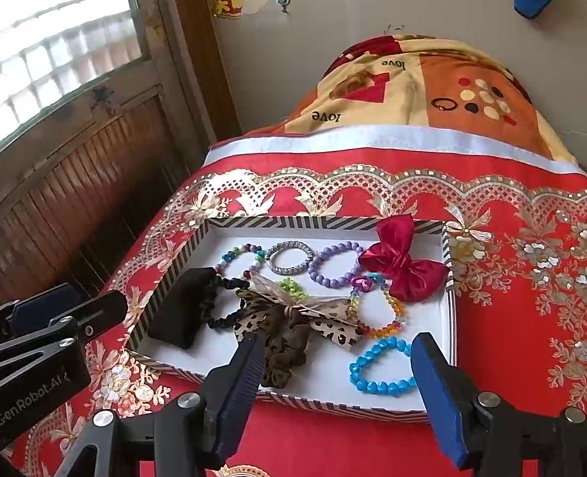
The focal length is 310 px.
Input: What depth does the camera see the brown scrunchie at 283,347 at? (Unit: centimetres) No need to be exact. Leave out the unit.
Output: 27
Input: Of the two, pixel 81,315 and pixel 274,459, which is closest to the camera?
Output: pixel 81,315
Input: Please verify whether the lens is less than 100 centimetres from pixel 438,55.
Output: Yes.
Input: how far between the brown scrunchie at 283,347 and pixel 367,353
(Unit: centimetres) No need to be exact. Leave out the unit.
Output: 8
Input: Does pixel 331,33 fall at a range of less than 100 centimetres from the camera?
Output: Yes.
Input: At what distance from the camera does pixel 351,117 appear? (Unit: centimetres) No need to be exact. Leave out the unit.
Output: 51
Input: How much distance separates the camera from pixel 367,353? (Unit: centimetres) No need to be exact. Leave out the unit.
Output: 26
